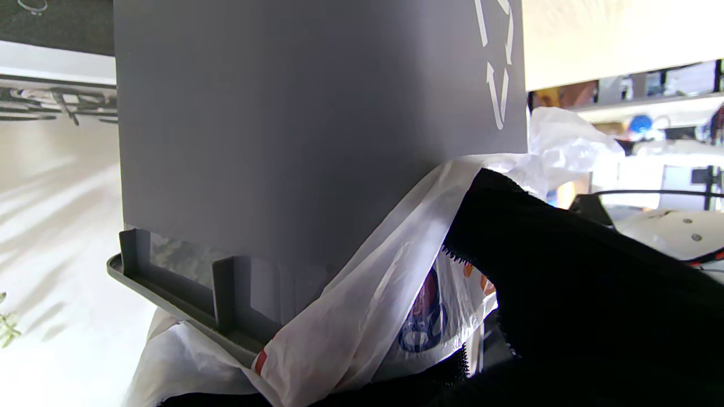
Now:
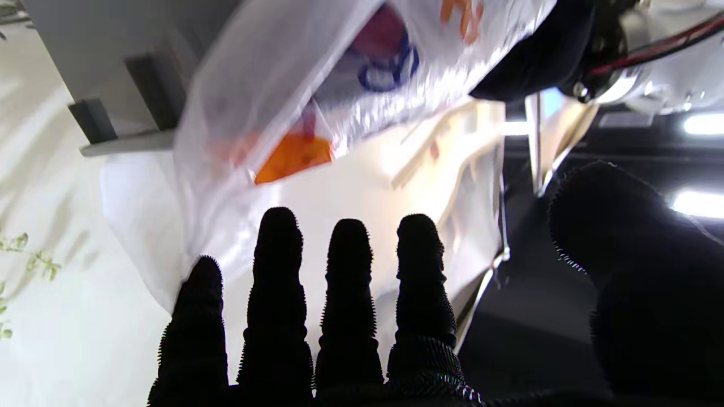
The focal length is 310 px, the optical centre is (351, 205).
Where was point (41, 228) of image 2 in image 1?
[23, 290]
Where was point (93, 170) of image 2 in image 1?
[97, 246]
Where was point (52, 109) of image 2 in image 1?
[89, 188]
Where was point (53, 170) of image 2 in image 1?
[62, 239]
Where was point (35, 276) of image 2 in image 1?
out of view
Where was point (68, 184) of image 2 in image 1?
[68, 254]
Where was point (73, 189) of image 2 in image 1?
[71, 259]
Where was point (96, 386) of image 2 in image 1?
out of view
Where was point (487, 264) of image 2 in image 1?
out of view
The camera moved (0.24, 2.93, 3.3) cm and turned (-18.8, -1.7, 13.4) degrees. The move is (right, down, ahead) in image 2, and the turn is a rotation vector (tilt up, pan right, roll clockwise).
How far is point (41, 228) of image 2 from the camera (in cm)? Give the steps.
Same point in image 1: (23, 290)
Lens distortion: too large to triangulate
Estimated depth ≈ 27.3 cm
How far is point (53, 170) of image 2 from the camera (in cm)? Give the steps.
Same point in image 1: (62, 239)
Lens distortion: small
With the camera's turn undone = (62, 239) rotated by (18.8, 1.7, -13.4) degrees = (86, 201)
Parallax in x = 86 − 53 = 33 px
Pixels from centre = 86 − 351 = -265 px
Depth = (focal length × move right − pixels from centre × move ahead) / parallax = (310 × 0.24 − (-265) × 3.3) / 33 = (74.4 − (-874.5)) / 33 = 948.9 / 33 = 28.8 cm
